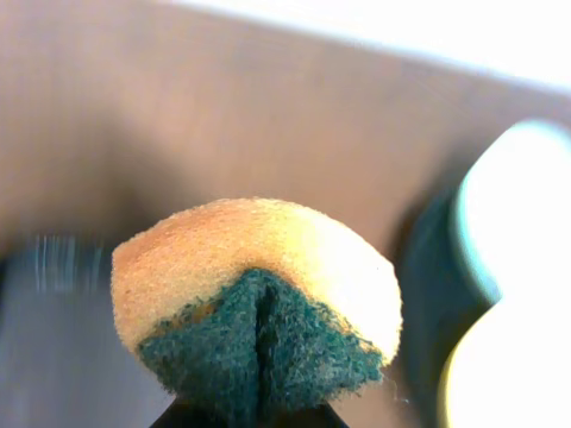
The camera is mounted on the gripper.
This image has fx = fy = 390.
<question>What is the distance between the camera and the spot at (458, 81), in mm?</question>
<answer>522 millimeters.</answer>
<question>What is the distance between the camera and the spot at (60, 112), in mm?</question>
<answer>272 millimeters.</answer>
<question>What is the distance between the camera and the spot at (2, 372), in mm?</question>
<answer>191 millimeters.</answer>
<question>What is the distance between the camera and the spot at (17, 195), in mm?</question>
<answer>235 millimeters.</answer>
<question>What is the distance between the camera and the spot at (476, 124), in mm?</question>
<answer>494 millimeters.</answer>
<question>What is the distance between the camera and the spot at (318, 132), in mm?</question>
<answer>374 millimeters.</answer>
